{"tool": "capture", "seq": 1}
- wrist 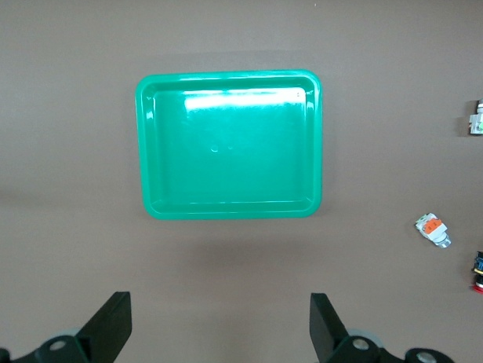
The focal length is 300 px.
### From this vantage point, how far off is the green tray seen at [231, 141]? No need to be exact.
About 577 millimeters.

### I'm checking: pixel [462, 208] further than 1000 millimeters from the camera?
No

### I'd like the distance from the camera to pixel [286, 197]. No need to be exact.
588 millimeters, roughly.

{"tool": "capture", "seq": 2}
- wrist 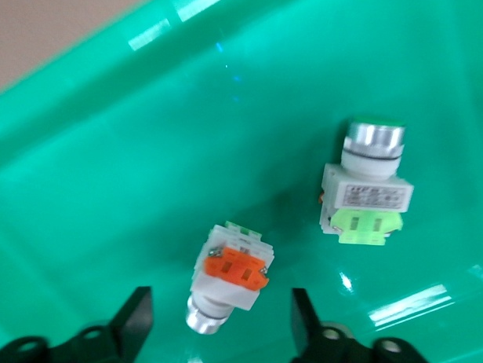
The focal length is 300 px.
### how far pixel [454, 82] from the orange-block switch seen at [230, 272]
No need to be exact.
Best guess: 151 millimeters.

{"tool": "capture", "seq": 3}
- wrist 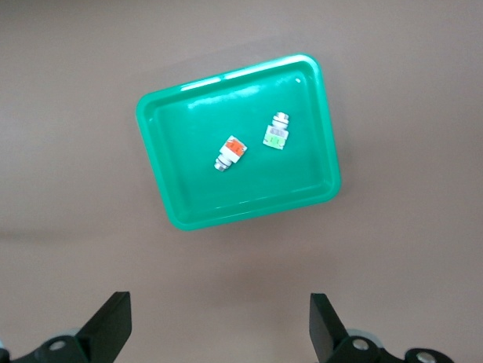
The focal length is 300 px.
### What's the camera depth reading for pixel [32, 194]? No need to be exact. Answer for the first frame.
I'd estimate 606 millimeters.

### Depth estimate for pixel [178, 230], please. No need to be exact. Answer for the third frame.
Looks like 619 millimeters.

